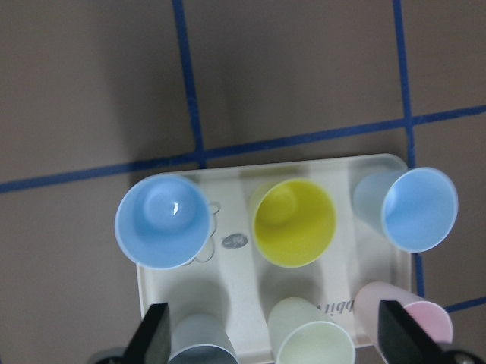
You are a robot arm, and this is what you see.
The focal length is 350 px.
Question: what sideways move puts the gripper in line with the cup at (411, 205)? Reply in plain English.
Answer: 0.160 m to the right, roughly.

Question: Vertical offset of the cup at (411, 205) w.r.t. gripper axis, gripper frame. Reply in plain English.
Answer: Looks like 0.011 m up.

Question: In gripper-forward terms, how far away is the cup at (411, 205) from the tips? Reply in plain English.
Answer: Estimated 0.213 m.

